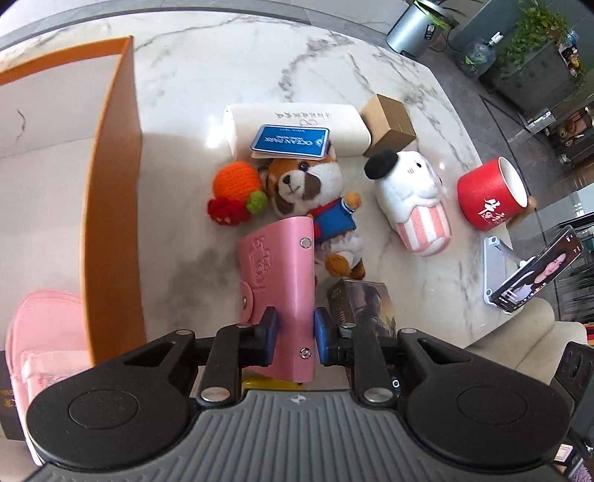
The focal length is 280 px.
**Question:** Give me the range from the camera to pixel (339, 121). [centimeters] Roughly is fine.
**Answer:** 28 cm

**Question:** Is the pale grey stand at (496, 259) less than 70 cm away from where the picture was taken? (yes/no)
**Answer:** Yes

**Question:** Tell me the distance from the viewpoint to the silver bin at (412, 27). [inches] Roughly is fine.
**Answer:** 45 in

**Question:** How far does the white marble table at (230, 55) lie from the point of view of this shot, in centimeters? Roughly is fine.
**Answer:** 30 cm

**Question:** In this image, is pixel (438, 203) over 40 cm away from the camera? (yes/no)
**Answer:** No

